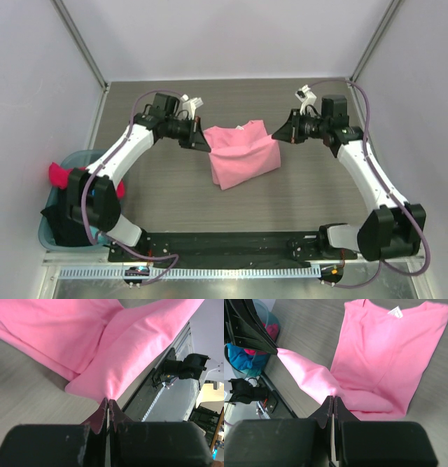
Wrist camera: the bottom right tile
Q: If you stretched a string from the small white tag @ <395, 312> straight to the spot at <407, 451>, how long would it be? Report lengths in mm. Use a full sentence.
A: In the real scene, the small white tag @ <395, 312> and the spot at <407, 451> are separated by 365 mm, point to point.
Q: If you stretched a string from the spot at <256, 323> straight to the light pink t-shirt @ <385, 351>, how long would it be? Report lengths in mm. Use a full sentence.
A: In the real scene, the spot at <256, 323> and the light pink t-shirt @ <385, 351> are separated by 286 mm, point to point.
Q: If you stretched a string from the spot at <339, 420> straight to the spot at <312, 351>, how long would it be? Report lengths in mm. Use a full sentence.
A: In the real scene, the spot at <339, 420> and the spot at <312, 351> are separated by 423 mm, point to point.
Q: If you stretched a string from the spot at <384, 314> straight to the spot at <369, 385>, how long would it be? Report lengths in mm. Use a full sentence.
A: In the real scene, the spot at <384, 314> and the spot at <369, 385> are separated by 181 mm, point to point.
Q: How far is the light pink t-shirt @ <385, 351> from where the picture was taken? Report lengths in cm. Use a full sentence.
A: Seen from the camera, the light pink t-shirt @ <385, 351> lies at a depth of 33.1 cm.
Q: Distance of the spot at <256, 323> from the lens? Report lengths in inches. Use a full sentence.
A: The spot at <256, 323> lies at roughly 10.5 in from the camera.
